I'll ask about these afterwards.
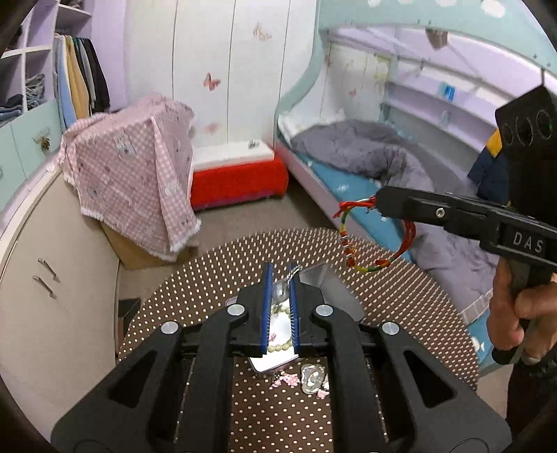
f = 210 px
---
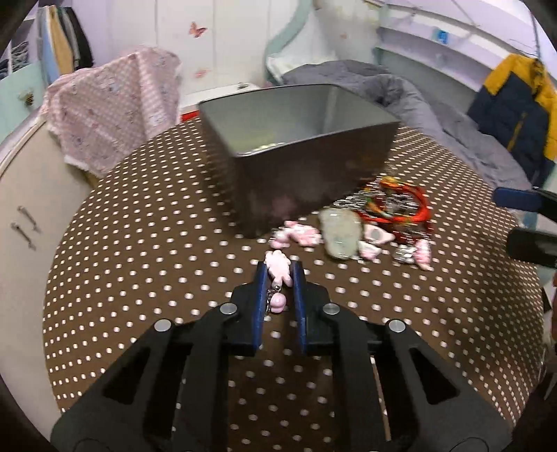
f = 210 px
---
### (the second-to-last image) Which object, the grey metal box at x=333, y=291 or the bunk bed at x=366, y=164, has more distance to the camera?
The bunk bed

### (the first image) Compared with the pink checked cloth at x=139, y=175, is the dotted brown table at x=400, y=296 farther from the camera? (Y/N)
N

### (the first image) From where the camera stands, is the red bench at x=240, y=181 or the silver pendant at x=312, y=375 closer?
The silver pendant

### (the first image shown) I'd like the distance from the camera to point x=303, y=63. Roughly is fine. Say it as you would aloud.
One hundred thirty-four centimetres

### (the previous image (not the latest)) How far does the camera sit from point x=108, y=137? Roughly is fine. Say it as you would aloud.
Sixty centimetres

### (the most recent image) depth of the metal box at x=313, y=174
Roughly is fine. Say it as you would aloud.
Thirteen centimetres

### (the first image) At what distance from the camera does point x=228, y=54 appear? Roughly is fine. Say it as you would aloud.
One hundred thirteen centimetres

